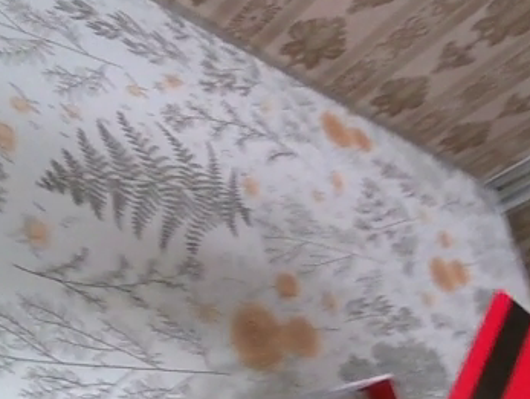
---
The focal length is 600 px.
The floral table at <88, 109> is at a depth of 38.1 cm.
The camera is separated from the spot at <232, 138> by 46.8 cm.
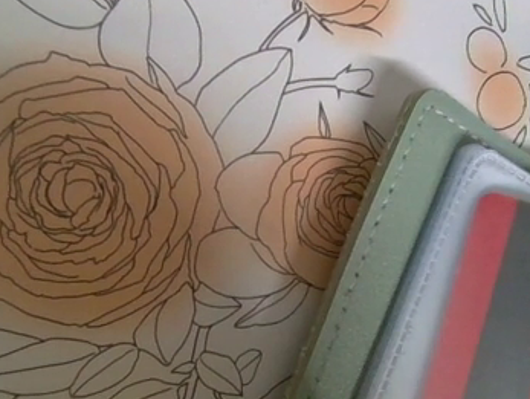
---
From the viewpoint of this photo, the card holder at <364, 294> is 9.5 cm away.
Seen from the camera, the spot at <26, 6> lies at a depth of 8.5 cm.
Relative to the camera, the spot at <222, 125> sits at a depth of 9.5 cm.
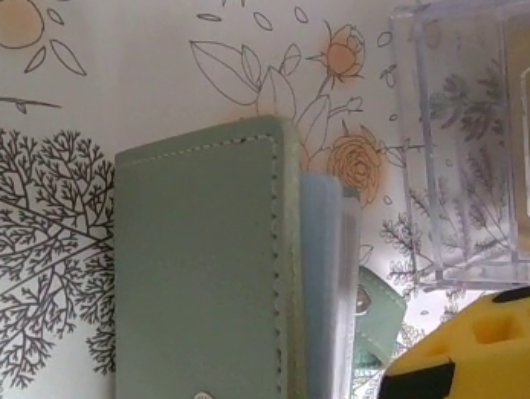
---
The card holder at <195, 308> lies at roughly 11.0 cm from the camera.
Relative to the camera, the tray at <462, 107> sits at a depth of 24.3 cm.
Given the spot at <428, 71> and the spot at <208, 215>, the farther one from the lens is the spot at <428, 71>.
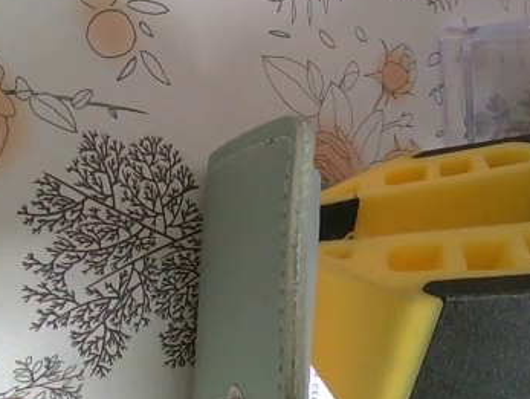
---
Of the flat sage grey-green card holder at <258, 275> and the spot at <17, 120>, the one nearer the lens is the flat sage grey-green card holder at <258, 275>.
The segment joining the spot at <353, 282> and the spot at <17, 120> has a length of 8.2 cm.
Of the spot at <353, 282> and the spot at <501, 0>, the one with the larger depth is the spot at <501, 0>.
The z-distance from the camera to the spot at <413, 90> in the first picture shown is 67.8 cm.
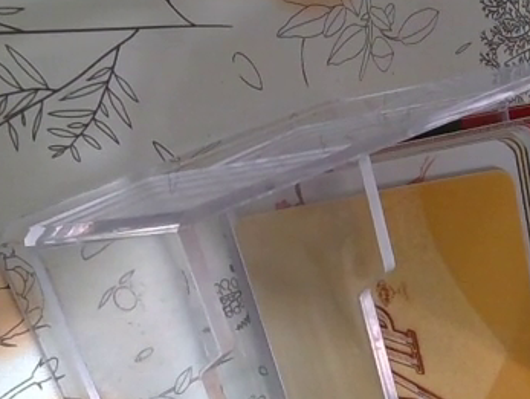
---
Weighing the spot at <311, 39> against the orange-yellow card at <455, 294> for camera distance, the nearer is the orange-yellow card at <455, 294>.
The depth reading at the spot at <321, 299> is 11.9 cm.
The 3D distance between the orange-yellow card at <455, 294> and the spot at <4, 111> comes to 9.3 cm.
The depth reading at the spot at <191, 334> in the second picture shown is 9.1 cm.
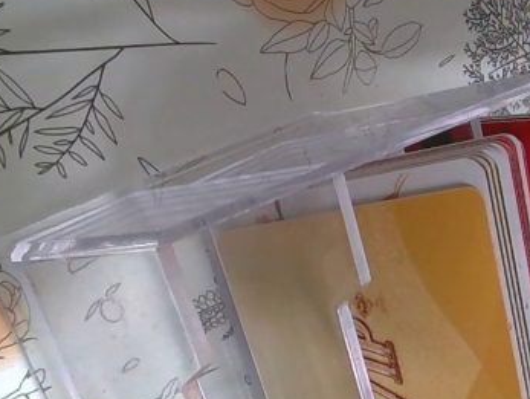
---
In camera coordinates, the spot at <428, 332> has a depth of 11.4 cm.
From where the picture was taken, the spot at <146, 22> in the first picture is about 46.4 cm away.
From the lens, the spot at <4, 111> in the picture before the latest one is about 11.7 cm away.
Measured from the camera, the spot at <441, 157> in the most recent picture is 10.6 cm away.
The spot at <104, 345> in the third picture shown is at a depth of 15.0 cm.
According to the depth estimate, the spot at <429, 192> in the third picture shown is 23.2 cm from the camera.
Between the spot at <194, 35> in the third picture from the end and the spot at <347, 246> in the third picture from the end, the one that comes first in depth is the spot at <347, 246> in the third picture from the end.
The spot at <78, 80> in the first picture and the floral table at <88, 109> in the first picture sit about 2.1 cm from each other.
